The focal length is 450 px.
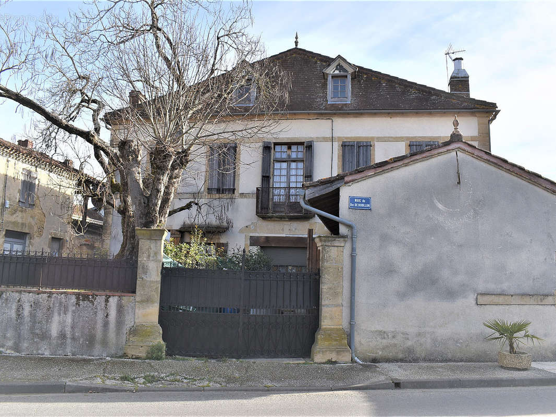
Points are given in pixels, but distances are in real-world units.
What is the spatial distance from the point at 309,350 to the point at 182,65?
629 centimetres

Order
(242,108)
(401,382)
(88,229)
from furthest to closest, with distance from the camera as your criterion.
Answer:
(88,229) > (242,108) > (401,382)

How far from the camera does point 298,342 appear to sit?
8210mm

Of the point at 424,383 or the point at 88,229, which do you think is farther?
the point at 88,229

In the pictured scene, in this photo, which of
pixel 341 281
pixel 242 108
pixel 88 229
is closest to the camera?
pixel 341 281

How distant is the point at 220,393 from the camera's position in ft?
20.8

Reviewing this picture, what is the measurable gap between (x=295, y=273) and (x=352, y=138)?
8268mm

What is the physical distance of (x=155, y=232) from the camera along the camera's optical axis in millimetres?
8044

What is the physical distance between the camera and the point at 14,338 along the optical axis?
7859 millimetres

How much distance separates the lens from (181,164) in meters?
9.34

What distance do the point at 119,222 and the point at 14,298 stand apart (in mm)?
8442

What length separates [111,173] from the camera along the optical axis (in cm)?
953

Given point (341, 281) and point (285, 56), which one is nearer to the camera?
point (341, 281)

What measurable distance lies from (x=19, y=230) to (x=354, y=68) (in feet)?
48.6

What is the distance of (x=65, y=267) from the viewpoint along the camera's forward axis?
26.7 ft

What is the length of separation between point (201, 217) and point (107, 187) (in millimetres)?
5962

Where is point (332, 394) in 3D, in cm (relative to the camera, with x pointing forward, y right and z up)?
(637, 78, -264)

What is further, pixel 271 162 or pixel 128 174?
pixel 271 162

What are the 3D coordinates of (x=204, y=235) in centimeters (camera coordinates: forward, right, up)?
(1530, -251, -93)

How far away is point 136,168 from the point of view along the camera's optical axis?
362 inches

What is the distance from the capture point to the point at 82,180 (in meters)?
9.70

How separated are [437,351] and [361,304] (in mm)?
1597

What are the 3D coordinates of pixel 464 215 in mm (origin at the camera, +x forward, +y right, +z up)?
(8398, 3503, -122)
